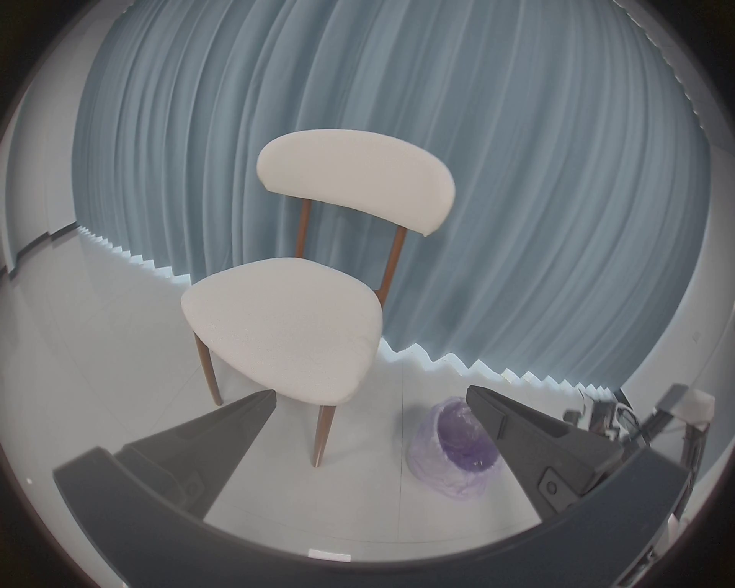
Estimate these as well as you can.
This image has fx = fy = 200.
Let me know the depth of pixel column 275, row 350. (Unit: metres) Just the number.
0.285
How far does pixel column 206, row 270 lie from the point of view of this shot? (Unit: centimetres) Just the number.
82.7
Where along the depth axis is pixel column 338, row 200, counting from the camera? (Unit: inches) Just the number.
19.2
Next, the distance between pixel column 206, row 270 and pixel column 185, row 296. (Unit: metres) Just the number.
0.698
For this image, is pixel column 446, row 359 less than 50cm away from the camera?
Nope.
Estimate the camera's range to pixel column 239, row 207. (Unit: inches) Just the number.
25.1
